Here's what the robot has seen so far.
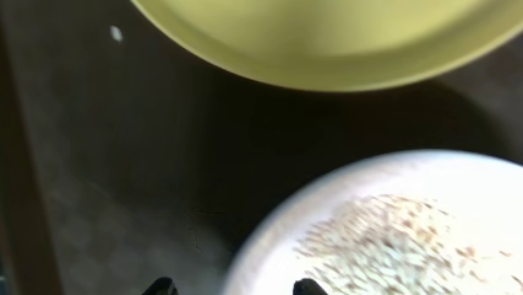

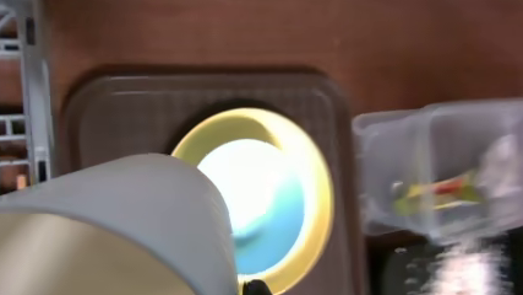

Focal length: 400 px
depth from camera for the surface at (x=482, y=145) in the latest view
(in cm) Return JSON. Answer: {"result_cm": 56.8}
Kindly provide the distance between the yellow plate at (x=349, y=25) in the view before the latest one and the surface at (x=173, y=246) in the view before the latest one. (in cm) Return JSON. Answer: {"result_cm": 10.6}
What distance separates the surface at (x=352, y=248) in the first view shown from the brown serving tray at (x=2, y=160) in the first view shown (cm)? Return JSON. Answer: {"result_cm": 14.2}
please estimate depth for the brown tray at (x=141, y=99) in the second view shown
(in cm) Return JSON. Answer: {"result_cm": 35.7}
